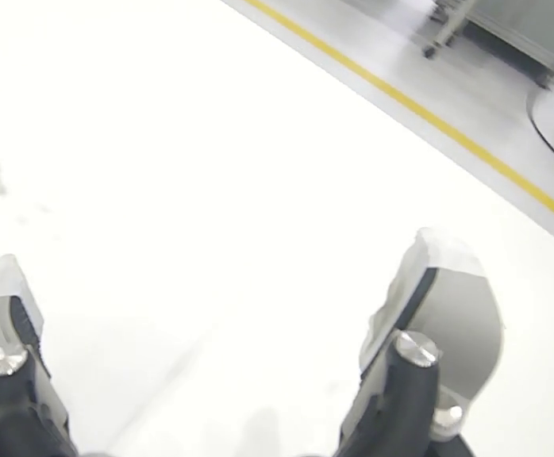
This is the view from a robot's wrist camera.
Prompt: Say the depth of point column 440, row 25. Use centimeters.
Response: Roughly 267.6 cm.

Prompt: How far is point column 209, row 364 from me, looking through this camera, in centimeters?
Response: Roughly 23.0 cm.

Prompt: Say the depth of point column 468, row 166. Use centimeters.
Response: Roughly 176.9 cm.

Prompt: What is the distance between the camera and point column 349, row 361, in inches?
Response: Roughly 10.5 in.

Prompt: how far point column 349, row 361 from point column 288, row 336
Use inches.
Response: Roughly 1.7 in.

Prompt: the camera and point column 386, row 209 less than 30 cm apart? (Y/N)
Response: N.

